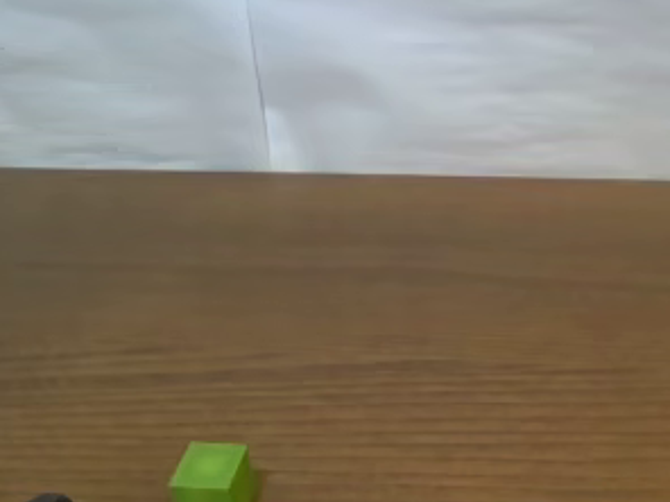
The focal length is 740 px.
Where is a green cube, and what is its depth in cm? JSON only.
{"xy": [213, 482], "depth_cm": 30.6}
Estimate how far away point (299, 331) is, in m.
0.443
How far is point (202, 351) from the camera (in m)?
0.429
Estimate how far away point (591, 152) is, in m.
0.610
